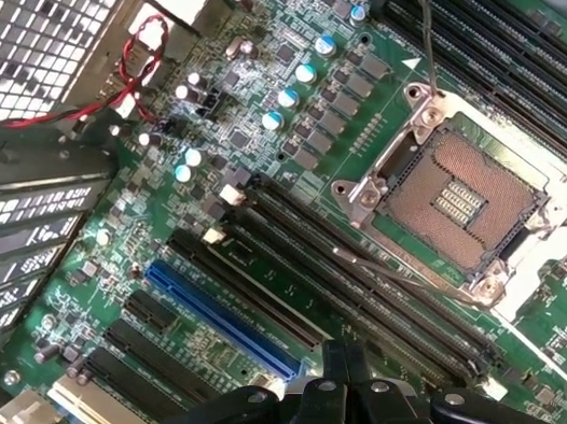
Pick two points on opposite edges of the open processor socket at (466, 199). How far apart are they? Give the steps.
Physical size: about 8.8 cm
Edge pixels: (388, 142), (549, 260)
Size in pixels = sqrt((549 - 388)^2 + (260 - 142)^2) = 200 px
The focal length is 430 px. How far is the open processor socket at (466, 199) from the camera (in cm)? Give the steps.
Distance = focal length * physical size / size in pixels = 430 * 8.8 / 200 = 18.9 cm
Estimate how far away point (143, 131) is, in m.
0.211
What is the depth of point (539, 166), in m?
0.194
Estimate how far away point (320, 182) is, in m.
0.205
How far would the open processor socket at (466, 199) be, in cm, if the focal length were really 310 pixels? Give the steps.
Distance = focal length * physical size / size in pixels = 310 * 8.8 / 200 = 13.6 cm
